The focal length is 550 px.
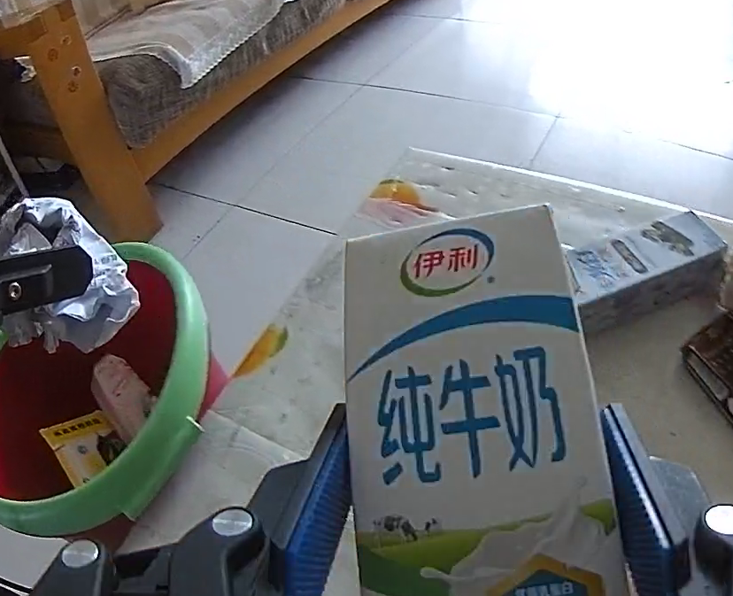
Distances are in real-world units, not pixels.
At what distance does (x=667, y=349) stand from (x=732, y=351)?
0.147 ft

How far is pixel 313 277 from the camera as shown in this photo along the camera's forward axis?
1.363 ft

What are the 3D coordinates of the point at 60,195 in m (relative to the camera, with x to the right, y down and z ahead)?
(-0.972, -0.299, 1.489)

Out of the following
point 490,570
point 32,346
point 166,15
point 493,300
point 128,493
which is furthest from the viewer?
point 166,15

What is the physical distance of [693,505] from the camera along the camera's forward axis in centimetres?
7.3

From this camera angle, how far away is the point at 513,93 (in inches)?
55.19

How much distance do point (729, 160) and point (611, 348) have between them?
43.78 inches

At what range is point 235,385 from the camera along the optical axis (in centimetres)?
36.1

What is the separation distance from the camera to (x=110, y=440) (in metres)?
0.46

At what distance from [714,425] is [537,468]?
25.5 centimetres

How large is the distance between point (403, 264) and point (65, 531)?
0.987 feet

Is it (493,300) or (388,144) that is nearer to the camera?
(493,300)

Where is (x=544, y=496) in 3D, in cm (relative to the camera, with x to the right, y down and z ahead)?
(3.2, 3.7, 9.2)

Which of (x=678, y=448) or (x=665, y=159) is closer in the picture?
(x=678, y=448)

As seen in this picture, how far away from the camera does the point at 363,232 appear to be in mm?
438

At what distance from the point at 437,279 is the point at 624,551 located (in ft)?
0.23

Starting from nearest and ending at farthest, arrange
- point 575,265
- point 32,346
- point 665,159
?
point 575,265 < point 32,346 < point 665,159

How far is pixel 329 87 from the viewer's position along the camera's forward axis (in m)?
1.58

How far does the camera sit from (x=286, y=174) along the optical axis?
130.0cm

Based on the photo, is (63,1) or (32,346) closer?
(32,346)

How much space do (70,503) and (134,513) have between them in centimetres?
4.1

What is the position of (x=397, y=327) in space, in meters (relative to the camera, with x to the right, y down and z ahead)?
(0.007, 0.006, 0.117)

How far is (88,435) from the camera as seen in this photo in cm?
44.2
